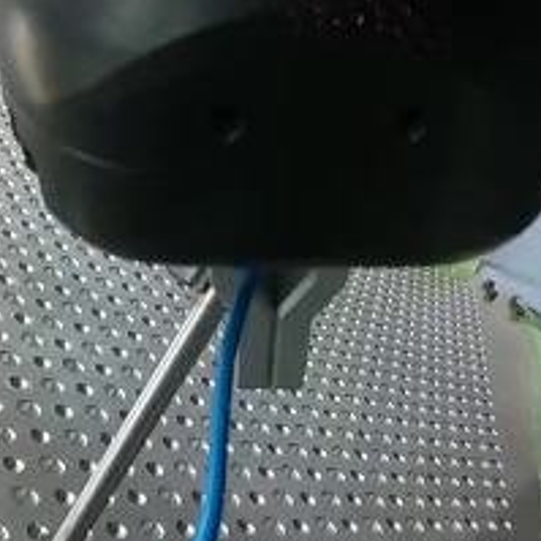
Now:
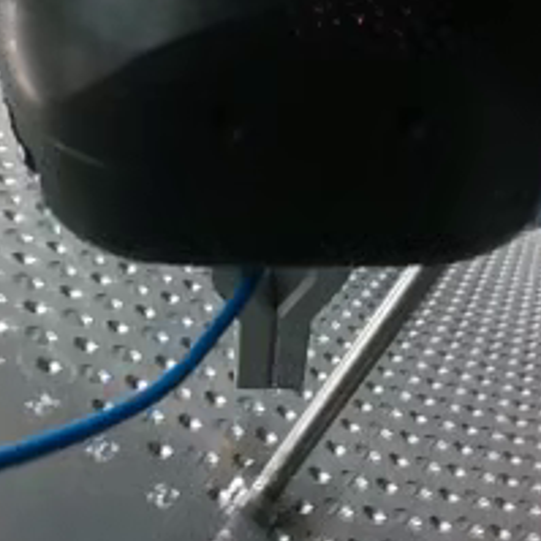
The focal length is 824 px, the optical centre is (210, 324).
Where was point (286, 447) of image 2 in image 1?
[68, 524]
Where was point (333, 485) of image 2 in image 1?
[129, 538]
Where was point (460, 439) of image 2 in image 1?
[265, 462]
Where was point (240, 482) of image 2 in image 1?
out of view
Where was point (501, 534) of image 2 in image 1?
out of view
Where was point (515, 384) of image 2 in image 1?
[329, 392]
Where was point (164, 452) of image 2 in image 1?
out of view
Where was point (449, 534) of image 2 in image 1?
out of view
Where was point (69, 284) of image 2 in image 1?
out of view
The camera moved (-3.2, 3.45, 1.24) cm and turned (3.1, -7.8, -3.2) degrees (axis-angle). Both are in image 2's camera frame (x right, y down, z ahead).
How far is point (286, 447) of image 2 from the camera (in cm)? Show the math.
Match in image 1: (68, 524)
Lens distortion: small
Corrected for the turn = (68, 524) rotated by (-3.1, 7.8, 3.2) degrees = (168, 563)
Disparity in x = 168 − 286 = -118 px
Pixels from centre = 168 − 210 = -42 px
Depth = (focal length × move right − pixels from centre × move ahead) / disparity = (824 × (-3.2) − (-42) × 1.24) / (-118) = (-2636.8 − (-52.08)) / (-118) = -2584.72 / (-118) = 21.9 cm
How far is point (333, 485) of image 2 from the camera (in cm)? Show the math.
Match in image 1: (129, 538)
Lens distortion: small
Corrected for the turn = (129, 538) rotated by (-3.1, 7.8, 3.2) degrees = (228, 583)
Disparity in x = 228 − 333 = -105 px
Pixels from centre = 228 − 210 = 18 px
Depth = (focal length × move right − pixels from centre × move ahead) / disparity = (824 × (-3.2) − 18 × 1.24) / (-105) = (-2636.8 − 22.32) / (-105) = -2659.12 / (-105) = 25.3 cm
